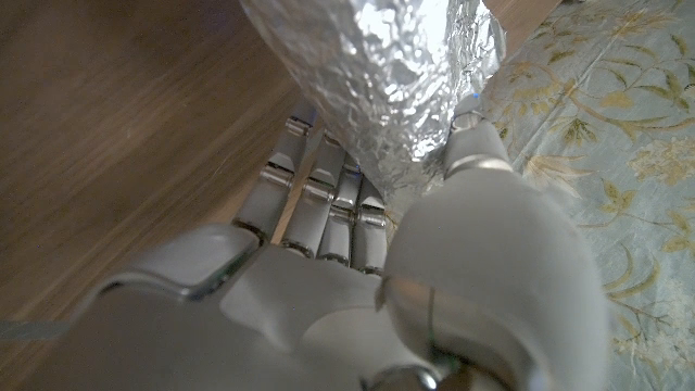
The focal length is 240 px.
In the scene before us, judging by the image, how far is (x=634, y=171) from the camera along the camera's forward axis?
0.390 m

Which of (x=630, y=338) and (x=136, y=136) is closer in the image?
(x=136, y=136)

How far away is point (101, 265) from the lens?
21.0 cm

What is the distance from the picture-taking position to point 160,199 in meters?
0.213

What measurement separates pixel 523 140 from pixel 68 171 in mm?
623

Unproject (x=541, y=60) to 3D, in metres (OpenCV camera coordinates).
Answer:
(0.421, -0.295, 0.538)

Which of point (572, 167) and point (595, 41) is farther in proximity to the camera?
point (595, 41)

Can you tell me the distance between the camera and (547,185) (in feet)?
1.413

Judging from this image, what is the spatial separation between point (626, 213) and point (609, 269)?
8.8 cm

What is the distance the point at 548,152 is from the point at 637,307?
0.252 meters

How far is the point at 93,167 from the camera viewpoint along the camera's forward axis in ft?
0.556

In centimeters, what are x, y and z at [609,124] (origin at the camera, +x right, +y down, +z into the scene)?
(45.6, -13.0, 42.8)

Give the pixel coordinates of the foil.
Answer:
(396, 76)

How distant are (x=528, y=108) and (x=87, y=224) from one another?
0.680 metres

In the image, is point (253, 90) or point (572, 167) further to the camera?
point (572, 167)

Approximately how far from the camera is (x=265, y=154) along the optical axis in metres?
0.264

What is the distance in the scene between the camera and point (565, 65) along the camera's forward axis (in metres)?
0.510

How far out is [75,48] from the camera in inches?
5.33
